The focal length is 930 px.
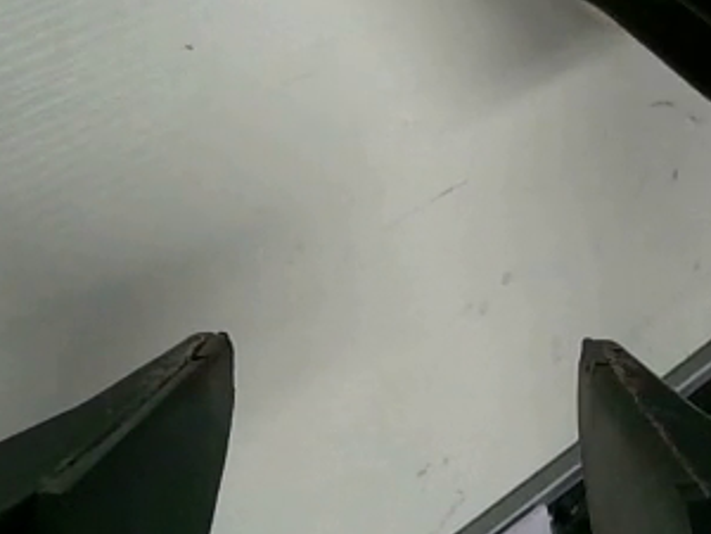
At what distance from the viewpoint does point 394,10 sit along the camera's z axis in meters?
0.302

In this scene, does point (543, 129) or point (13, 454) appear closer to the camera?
point (13, 454)

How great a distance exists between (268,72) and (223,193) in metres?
0.040

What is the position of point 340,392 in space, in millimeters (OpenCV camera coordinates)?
(-5, 46, 345)

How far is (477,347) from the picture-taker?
14.83 inches

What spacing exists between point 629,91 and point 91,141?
218mm

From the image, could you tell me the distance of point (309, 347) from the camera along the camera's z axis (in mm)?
330

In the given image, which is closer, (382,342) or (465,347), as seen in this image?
(382,342)

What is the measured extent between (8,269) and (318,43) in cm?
11.3

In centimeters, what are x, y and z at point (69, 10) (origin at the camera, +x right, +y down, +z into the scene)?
(-7.5, -6.7, 25.0)

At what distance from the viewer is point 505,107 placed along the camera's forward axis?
341mm

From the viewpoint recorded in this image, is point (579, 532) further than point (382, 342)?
Yes

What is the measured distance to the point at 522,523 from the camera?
42.5cm

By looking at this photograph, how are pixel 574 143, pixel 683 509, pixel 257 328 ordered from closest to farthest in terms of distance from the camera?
pixel 683 509
pixel 257 328
pixel 574 143

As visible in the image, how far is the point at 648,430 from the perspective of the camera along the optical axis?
0.099 metres

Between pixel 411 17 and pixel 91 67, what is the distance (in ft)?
0.347

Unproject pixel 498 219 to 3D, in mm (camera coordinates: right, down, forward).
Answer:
(56, -18, 358)

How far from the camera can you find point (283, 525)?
352 mm

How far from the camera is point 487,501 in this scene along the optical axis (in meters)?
0.414

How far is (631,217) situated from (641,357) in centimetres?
7.8

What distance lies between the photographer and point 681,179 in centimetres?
41.0

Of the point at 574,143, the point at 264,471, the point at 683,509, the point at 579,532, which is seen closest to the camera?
the point at 683,509
